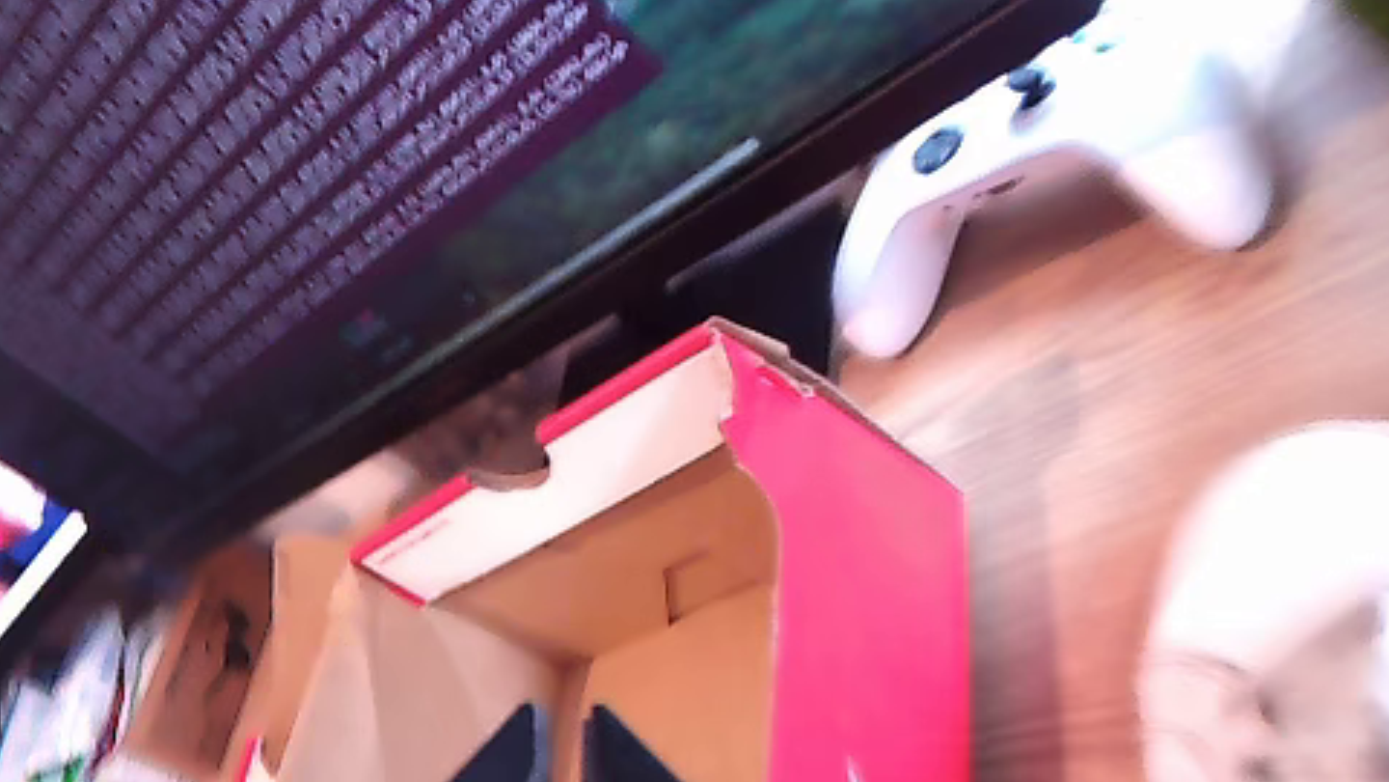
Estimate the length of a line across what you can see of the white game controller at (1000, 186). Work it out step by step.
Actual size ≈ 14.3 cm
Edges: (843, 236), (1251, 108)
Size in the image = √((1251 − 843)² + (236 − 108)²) = 428 px
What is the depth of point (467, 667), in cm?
52.5
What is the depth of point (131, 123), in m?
0.458
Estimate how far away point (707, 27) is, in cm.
36.1
